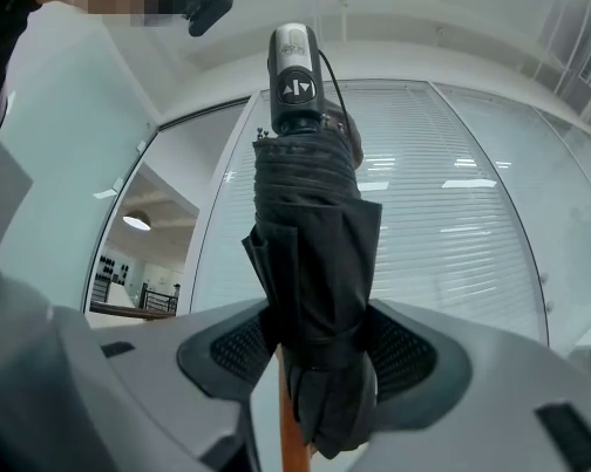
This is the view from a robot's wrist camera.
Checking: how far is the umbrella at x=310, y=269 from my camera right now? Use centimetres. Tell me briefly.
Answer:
Around 8.6 cm.
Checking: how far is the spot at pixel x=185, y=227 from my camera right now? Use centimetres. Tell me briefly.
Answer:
Around 402.1 cm.
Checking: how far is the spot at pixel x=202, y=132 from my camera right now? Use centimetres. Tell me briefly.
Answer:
Around 130.5 cm.
